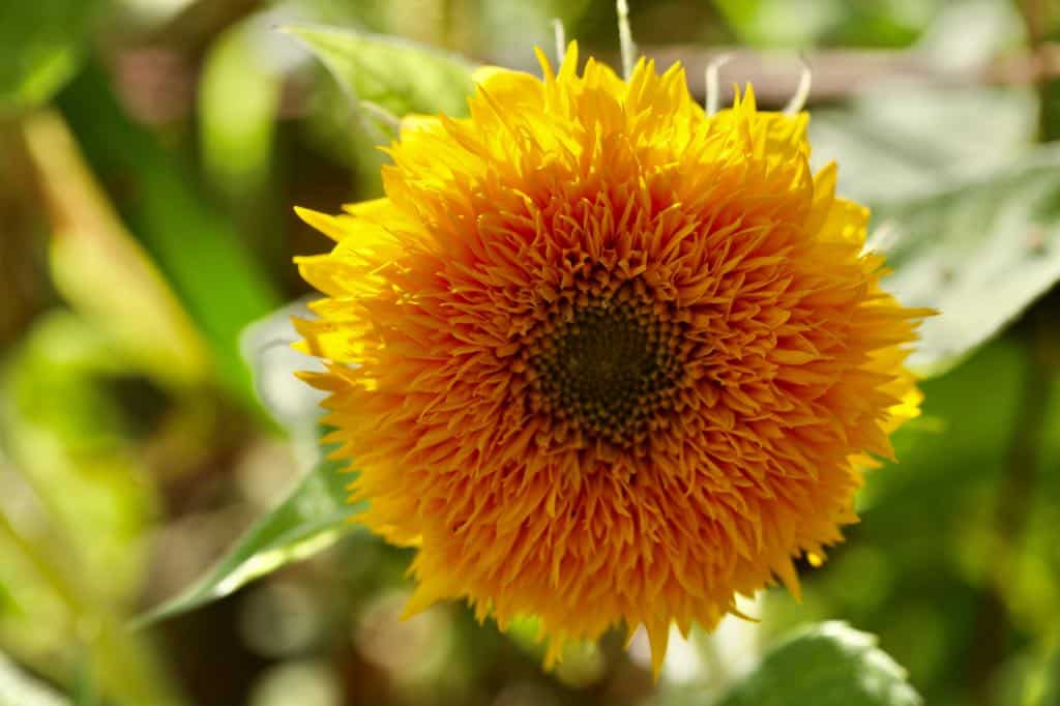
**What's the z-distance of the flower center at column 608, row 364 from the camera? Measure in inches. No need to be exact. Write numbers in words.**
thirteen inches

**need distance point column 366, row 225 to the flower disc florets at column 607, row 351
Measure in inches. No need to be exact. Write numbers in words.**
two inches

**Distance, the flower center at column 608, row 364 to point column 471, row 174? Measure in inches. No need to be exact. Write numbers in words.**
two inches

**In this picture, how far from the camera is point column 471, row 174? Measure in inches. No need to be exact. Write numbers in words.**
twelve inches

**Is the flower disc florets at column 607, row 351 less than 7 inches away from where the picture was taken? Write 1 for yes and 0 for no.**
0

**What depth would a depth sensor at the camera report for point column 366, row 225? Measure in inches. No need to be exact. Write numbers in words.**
twelve inches

